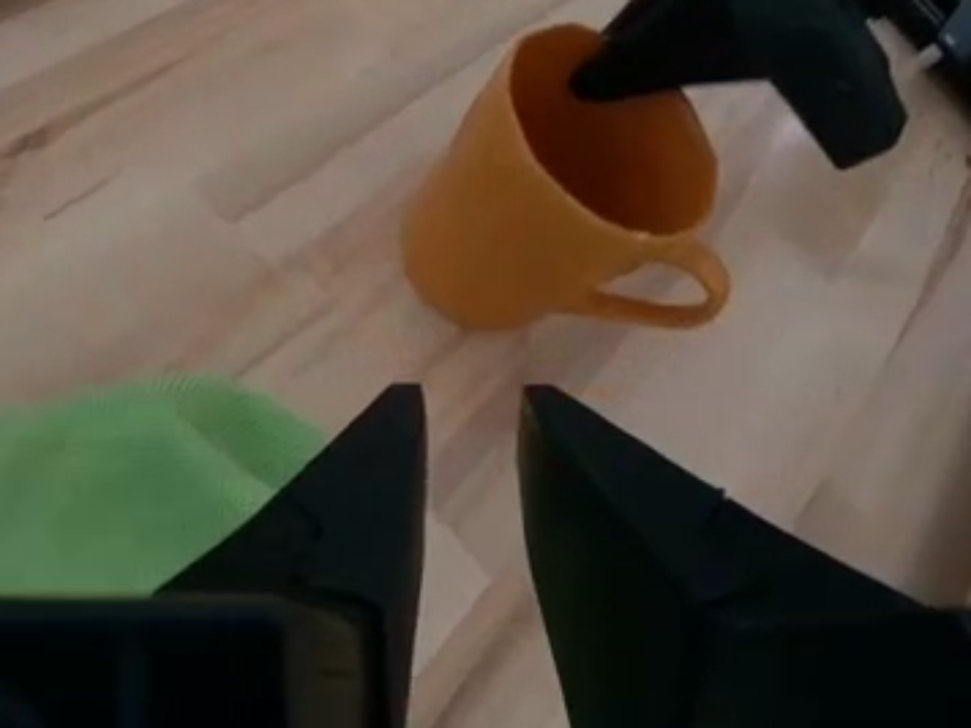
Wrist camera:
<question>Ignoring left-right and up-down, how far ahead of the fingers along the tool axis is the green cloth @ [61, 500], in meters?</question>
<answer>I'd say 0.104 meters.</answer>
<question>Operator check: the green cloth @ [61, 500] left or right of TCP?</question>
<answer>The green cloth @ [61, 500]? left.</answer>
